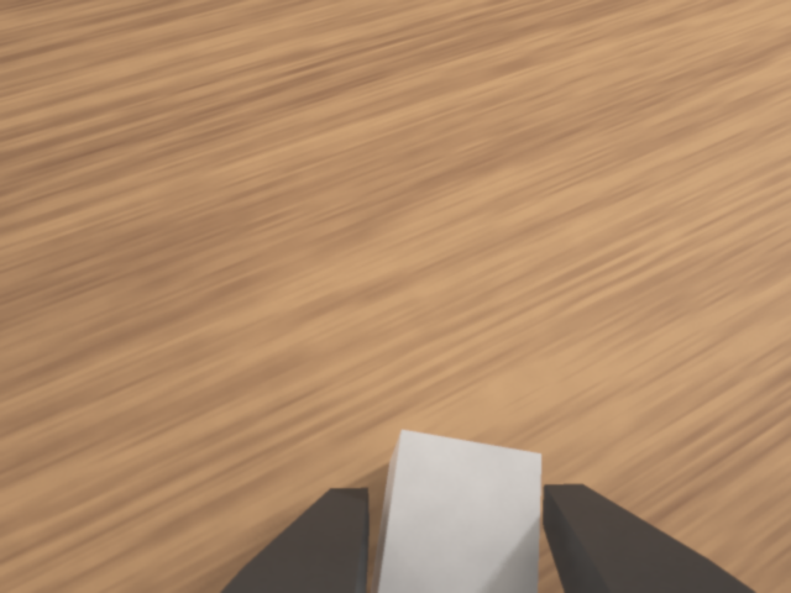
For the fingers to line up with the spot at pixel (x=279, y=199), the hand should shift 1.6 inches left.
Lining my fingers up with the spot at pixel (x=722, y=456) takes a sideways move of 2.4 inches right.
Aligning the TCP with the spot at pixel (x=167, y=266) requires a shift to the left.
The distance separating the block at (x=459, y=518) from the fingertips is 0.5 inches.
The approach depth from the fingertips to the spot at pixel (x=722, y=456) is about 0.9 inches.
